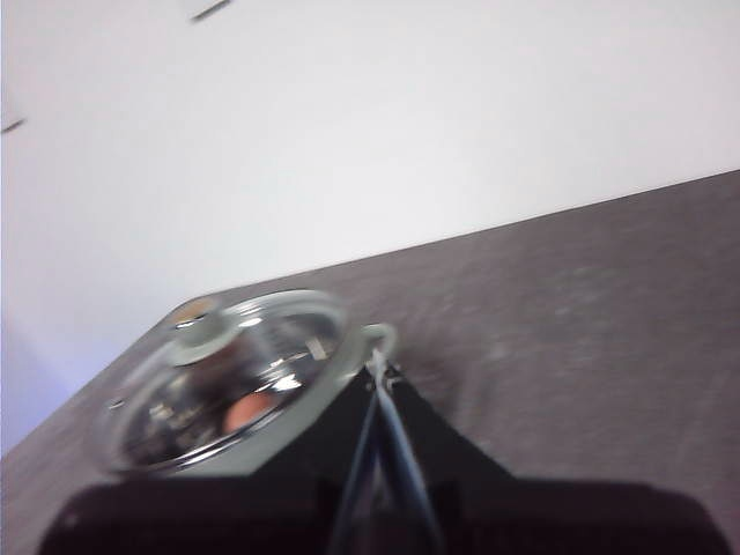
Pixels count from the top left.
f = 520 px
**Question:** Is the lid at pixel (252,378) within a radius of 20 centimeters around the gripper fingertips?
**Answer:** No

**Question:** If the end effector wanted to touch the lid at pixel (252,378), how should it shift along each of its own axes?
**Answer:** 13.1 centimeters to the left, 22.4 centimeters down and 35.3 centimeters forward

